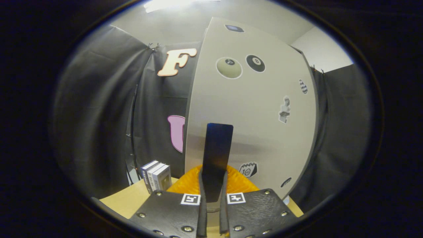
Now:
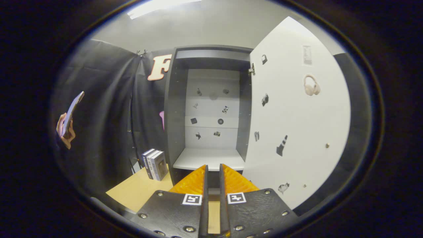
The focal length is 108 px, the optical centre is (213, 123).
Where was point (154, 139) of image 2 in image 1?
[158, 149]
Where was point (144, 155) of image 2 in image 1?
[145, 169]
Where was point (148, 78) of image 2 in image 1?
[159, 73]
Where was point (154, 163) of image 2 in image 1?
[156, 180]
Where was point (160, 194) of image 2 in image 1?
on the gripper
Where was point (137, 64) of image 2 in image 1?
[147, 58]
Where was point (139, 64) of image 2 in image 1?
[150, 58]
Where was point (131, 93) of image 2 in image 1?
[135, 90]
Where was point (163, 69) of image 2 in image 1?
[178, 64]
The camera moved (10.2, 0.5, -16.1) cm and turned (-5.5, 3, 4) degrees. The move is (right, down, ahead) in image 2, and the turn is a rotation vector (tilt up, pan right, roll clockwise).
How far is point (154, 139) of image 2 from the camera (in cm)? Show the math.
Same point in image 1: (158, 149)
Lens distortion: too large to triangulate
Depth by eye ≈ 81.9 cm
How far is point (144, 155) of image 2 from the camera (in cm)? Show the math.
Same point in image 1: (145, 169)
Lens distortion: too large to triangulate
Depth by eye ≈ 58.7 cm
